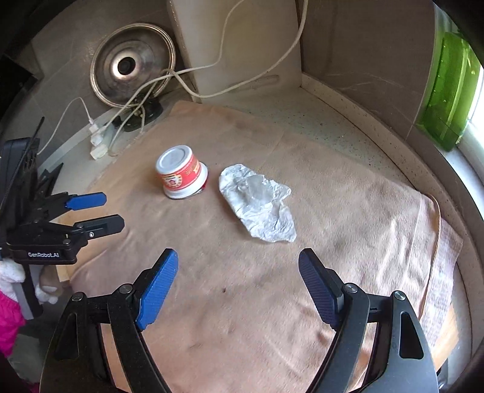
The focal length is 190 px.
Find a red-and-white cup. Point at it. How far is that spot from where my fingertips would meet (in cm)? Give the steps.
Where the fingertips would meet: pixel (241, 252), depth ≈ 12.9 cm
Red-and-white cup: pixel (182, 173), depth ≈ 22.7 cm
Ahead = object depth - fingertip depth = 22.7 - 12.9 = 9.8 cm
Right of the fingertips ≈ -7.5 cm
Down from the fingertips ≈ -7.1 cm
Straight-line distance = sqrt(ahead^2 + right^2 + down^2) = sqrt(9.8^2 + (-7.5)^2 + (-7.1)^2) = 14.2 cm
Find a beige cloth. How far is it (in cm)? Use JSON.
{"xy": [239, 324], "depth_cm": 14.8}
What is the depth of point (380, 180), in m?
0.213
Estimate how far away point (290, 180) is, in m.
0.242
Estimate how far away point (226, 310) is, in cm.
15.9
